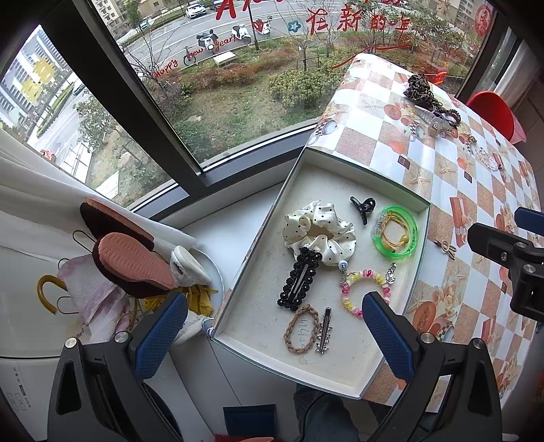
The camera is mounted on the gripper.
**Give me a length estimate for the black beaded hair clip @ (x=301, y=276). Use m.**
roughly 0.079 meters

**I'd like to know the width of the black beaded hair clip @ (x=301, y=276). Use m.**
roughly 0.028 meters

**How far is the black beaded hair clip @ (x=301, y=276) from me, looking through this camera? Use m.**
roughly 0.251 meters

